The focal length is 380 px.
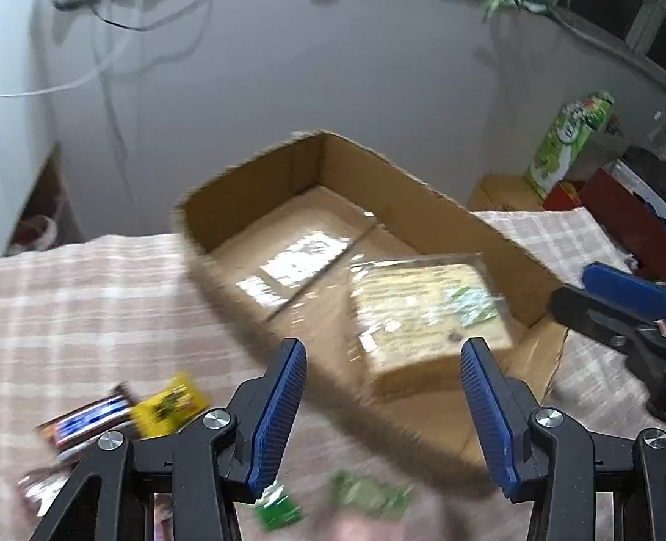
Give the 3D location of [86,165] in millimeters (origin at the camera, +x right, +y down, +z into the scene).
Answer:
(-507, -197, 618)

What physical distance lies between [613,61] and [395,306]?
2.987 feet

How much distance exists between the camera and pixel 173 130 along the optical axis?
2.028 ft

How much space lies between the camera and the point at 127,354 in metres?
0.232

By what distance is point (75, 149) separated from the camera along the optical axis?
58.2 cm

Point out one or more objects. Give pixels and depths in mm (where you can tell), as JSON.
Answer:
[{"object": "open cardboard box", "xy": [265, 186], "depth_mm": 308}, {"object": "dark bar", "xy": [88, 421], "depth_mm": 175}, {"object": "pink checked tablecloth", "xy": [57, 308]}, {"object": "green carton", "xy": [573, 137], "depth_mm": 717}, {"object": "yellow packet", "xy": [170, 406], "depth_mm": 209}, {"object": "clear-wrapped yellowish loaf-like pack", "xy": [430, 314]}]

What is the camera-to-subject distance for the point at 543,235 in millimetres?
379

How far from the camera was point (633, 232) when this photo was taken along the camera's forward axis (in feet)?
2.077

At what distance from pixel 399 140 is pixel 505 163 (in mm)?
322

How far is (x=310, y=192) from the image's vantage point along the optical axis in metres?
0.353

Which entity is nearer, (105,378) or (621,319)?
(621,319)

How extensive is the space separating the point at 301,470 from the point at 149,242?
216mm

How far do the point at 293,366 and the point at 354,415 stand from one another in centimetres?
12.2

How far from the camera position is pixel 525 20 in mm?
542

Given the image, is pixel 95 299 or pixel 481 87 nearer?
pixel 95 299

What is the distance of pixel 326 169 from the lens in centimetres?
34.7

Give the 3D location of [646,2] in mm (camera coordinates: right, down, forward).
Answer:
(1573, -1397, 1037)

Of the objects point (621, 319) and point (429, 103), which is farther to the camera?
point (429, 103)
